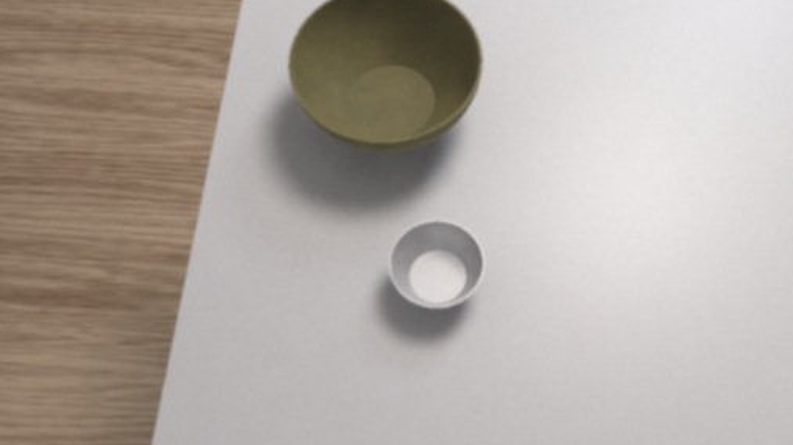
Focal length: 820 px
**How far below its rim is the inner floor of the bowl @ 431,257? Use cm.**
4 cm.

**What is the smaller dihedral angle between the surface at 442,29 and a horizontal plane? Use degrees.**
61 degrees.

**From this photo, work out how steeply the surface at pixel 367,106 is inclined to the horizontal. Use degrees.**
0 degrees.

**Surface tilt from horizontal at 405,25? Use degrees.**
53 degrees.

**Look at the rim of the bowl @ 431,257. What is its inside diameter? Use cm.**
10 cm.

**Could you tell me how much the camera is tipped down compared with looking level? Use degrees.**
63 degrees.

